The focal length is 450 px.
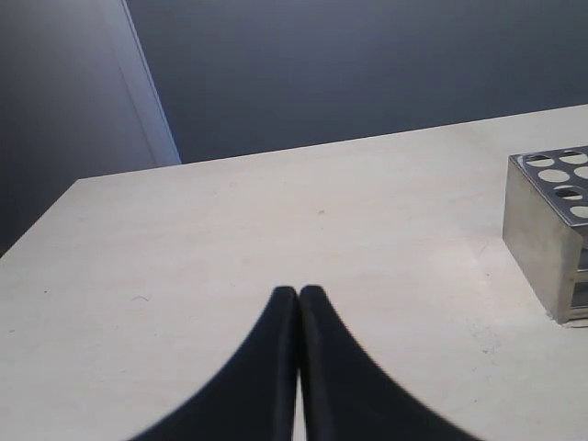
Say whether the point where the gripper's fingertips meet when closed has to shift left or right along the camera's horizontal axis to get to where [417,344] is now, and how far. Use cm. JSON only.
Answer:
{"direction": "right", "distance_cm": 9.4}

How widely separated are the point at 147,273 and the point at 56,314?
0.306 feet

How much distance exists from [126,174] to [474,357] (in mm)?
596

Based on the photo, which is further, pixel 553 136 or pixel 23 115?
pixel 23 115

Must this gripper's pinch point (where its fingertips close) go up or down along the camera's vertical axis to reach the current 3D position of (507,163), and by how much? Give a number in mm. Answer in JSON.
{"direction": "up", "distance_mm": 78}

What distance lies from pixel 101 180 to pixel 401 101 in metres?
0.664

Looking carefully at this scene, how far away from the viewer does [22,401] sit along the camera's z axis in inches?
14.50

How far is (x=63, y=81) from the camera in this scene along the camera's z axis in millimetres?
1007

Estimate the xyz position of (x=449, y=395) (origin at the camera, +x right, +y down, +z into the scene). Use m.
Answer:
(0.106, 0.131, 0.306)

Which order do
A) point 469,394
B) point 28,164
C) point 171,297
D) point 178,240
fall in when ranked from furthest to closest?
point 28,164, point 178,240, point 171,297, point 469,394

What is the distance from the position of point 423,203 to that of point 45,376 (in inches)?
16.09

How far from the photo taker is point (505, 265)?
0.408 m

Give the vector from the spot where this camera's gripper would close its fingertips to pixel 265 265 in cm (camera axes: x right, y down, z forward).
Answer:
(-3.0, 3.6, 35.0)

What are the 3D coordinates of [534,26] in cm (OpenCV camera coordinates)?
(49.6, -35.7, 93.8)

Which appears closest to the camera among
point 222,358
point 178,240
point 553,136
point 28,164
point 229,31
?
point 222,358

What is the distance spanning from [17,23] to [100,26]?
17.7cm

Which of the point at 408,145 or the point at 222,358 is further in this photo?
the point at 408,145

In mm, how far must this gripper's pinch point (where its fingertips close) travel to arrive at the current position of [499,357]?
265

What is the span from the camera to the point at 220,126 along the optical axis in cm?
106.7

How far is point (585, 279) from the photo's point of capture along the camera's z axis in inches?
12.66

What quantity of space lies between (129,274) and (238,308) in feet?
0.497

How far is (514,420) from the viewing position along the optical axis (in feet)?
0.930

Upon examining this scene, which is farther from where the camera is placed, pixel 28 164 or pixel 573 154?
pixel 28 164

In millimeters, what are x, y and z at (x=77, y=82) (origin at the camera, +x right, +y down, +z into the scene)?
(-472, -259, 1004)

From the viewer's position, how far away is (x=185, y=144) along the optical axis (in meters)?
1.092

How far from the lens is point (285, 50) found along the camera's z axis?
0.971 meters

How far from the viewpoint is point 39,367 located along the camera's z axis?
15.61 inches
